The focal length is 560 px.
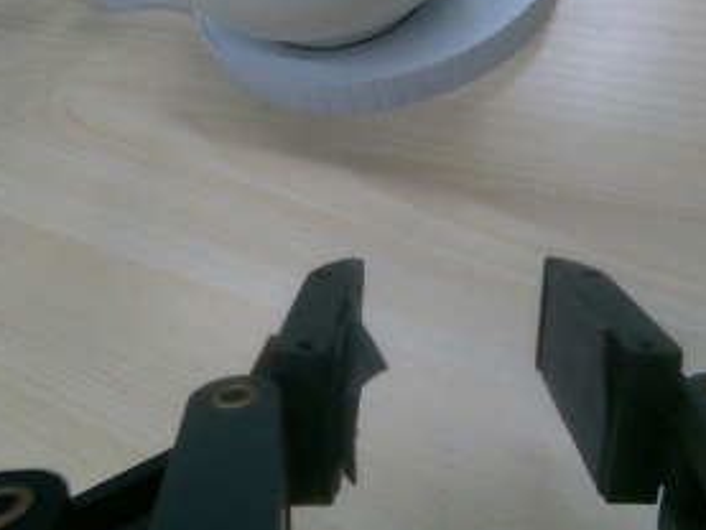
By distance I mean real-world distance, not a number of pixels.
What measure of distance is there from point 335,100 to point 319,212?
50mm

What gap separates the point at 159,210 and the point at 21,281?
0.186 feet

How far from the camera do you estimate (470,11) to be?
0.22 metres

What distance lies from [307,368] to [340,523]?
89mm

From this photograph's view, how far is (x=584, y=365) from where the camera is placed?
81 millimetres

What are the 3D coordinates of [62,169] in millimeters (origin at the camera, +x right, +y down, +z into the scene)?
(-123, -41, 248)

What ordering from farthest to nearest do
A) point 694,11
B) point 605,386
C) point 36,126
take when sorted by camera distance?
point 36,126 > point 694,11 > point 605,386

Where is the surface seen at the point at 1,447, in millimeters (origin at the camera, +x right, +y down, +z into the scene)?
(-109, 57, 182)

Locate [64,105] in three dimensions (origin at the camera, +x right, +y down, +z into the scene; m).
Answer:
(-0.134, -0.075, 0.272)

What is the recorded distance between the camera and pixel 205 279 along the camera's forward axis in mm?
197

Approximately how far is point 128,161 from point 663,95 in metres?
0.21

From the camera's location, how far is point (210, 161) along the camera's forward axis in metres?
0.23

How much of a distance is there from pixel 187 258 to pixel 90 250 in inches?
1.64

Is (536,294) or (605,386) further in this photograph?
(536,294)

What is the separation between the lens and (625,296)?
83 millimetres

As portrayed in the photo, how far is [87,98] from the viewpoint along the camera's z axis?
0.27 meters

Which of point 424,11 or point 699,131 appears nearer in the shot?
point 699,131

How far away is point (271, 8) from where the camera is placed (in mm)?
189

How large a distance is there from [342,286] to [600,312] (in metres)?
0.04

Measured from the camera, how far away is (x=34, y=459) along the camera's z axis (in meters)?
0.18

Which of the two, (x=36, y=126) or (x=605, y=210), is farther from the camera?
(x=36, y=126)

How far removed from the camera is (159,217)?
218 mm

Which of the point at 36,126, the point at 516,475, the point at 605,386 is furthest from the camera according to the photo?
the point at 36,126
